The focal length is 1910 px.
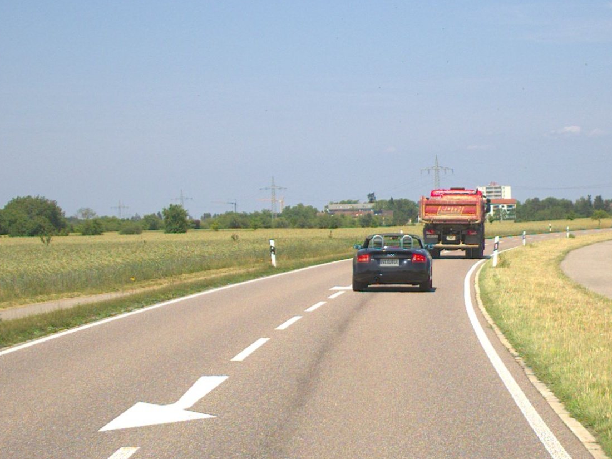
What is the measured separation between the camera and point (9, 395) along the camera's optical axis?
1657 centimetres

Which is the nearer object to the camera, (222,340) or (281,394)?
(281,394)

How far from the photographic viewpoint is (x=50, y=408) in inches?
606

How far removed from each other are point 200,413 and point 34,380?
3556 mm

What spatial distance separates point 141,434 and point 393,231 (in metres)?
28.9

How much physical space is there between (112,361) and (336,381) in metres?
3.60

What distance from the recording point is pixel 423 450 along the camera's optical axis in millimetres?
12763

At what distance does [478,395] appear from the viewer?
16750 millimetres

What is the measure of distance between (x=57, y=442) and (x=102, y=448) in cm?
60

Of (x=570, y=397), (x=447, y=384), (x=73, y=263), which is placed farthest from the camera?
(x=73, y=263)

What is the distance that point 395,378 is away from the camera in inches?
726

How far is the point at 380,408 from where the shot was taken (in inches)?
614

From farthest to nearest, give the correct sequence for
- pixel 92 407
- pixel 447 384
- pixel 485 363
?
pixel 485 363
pixel 447 384
pixel 92 407

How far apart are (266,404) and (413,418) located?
5.03 feet

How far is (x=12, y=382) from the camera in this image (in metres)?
17.9

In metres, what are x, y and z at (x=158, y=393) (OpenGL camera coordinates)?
(-1.30, -1.43, -16.83)

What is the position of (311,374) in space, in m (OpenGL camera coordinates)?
(0.06, -1.42, -18.81)

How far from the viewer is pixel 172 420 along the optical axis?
47.8ft

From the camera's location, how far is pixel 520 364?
794 inches

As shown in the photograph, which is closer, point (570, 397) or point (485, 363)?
point (570, 397)

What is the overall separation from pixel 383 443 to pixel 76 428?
234cm

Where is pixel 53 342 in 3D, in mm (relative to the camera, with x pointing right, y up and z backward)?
(-3104, -1385, -23610)

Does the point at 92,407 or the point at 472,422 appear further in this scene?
the point at 92,407
